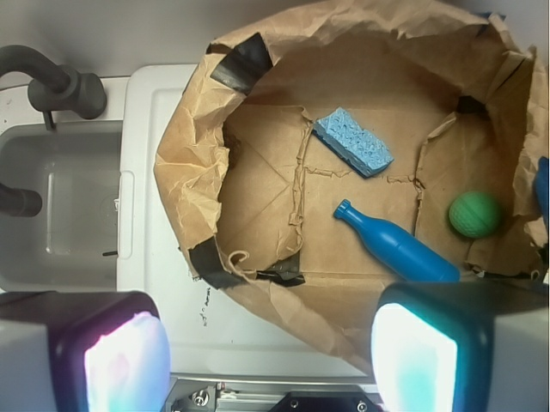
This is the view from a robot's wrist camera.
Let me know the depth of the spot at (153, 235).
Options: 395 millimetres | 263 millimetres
263 millimetres
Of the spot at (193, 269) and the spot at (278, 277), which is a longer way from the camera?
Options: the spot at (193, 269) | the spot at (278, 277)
the spot at (278, 277)
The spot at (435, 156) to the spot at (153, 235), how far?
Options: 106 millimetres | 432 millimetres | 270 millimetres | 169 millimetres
270 millimetres
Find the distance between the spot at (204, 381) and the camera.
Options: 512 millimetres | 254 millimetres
254 millimetres
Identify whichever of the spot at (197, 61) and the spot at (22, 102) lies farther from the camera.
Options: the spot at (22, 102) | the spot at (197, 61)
the spot at (22, 102)
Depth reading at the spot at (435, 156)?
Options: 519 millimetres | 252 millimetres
252 millimetres
